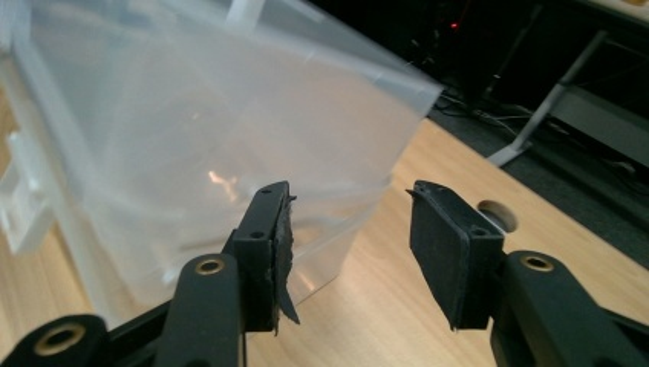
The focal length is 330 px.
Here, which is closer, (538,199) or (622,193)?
(538,199)

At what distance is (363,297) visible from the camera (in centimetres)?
29.1

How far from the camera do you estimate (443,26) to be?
1.758m

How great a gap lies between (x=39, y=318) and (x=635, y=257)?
1733mm

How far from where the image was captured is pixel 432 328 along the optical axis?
282mm

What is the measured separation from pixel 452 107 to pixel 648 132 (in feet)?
2.633

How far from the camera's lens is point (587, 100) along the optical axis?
130.4 centimetres

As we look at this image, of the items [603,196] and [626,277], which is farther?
[603,196]

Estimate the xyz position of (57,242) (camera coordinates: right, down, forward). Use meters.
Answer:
(-0.225, 0.049, 0.278)

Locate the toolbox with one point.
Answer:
(199, 146)

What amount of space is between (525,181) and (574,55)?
24.89 inches

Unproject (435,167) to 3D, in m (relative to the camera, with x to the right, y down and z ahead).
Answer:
(0.146, -0.022, 0.431)

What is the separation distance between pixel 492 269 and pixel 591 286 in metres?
0.370

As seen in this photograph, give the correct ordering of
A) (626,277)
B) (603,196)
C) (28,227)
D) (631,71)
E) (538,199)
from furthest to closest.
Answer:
(603,196), (631,71), (538,199), (626,277), (28,227)

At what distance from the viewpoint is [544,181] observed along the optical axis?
1.477m

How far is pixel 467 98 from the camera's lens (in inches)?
67.45

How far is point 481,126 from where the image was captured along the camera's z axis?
173.7 centimetres

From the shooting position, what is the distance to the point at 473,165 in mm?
447
